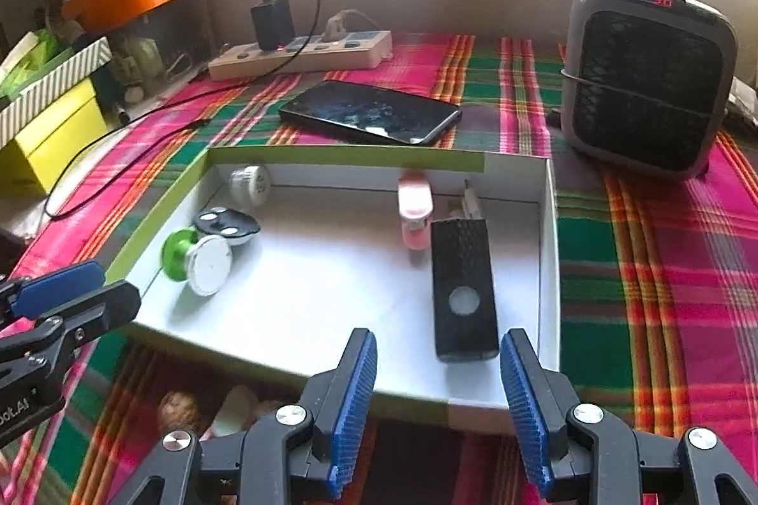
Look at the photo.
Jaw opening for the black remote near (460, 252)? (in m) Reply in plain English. Measured across, the black remote near (460, 252) comes to 0.027 meters.
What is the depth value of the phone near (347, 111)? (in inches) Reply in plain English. The phone near (347, 111) has a depth from the camera of 12.8 inches.
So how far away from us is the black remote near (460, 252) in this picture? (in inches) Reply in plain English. The camera sees the black remote near (460, 252) at a depth of 7.0 inches.
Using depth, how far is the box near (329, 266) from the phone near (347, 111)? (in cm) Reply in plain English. Straight-line distance, the box near (329, 266) to the phone near (347, 111): 16.8 centimeters.
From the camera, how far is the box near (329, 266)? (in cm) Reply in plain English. From the lens, the box near (329, 266) is about 21.6 centimeters away.
